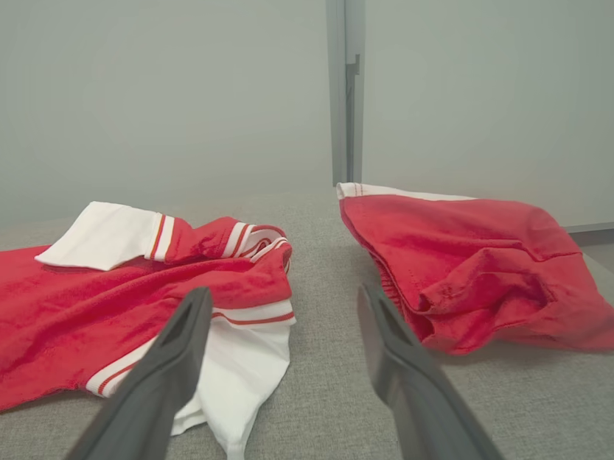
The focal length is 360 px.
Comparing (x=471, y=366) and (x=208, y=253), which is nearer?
(x=471, y=366)

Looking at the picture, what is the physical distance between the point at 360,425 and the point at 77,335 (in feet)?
0.655

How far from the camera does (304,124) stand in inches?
30.46

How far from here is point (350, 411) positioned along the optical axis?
0.203 m

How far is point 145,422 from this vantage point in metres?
0.060

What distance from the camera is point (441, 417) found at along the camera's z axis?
0.216 feet

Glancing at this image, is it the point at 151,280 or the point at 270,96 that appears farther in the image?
the point at 270,96

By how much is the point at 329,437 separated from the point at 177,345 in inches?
5.85

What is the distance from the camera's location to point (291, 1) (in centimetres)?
67.8

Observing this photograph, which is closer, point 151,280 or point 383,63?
point 151,280

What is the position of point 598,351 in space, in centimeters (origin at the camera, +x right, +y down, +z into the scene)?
(19.0, 7.9, 24.0)

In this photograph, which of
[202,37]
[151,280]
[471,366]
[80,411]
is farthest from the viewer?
[202,37]

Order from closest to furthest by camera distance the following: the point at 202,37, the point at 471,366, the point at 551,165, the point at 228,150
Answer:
the point at 471,366
the point at 202,37
the point at 228,150
the point at 551,165

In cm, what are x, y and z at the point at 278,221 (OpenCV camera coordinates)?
(-3.3, -0.9, 41.0)

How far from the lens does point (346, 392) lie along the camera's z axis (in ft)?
0.696

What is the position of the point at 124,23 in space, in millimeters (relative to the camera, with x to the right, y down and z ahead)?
(-327, -371, 655)

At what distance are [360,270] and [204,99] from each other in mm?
563

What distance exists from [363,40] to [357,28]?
2.5 cm

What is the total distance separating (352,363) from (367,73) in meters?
0.653

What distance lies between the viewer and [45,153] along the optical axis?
0.732 m

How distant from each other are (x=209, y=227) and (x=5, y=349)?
0.174 metres

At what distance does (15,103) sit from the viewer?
0.684 meters

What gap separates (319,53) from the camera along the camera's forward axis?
0.720 metres
